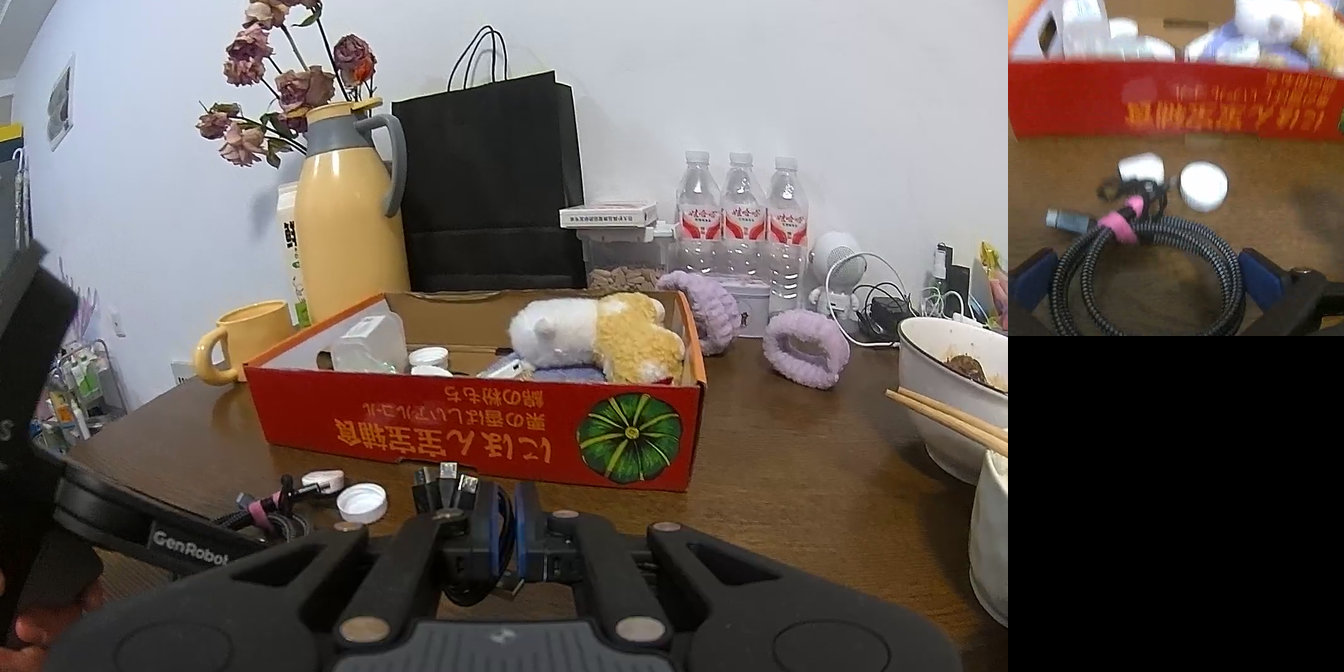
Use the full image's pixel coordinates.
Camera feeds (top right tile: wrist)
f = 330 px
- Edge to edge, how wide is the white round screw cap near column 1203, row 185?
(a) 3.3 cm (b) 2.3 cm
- (a) 3.3 cm
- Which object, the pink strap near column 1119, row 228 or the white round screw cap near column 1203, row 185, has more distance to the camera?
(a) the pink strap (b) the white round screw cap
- (b) the white round screw cap
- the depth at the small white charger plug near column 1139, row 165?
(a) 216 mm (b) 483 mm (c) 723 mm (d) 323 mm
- (a) 216 mm
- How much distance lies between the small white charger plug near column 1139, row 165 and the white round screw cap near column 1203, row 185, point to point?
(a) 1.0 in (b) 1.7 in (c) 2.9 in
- (b) 1.7 in
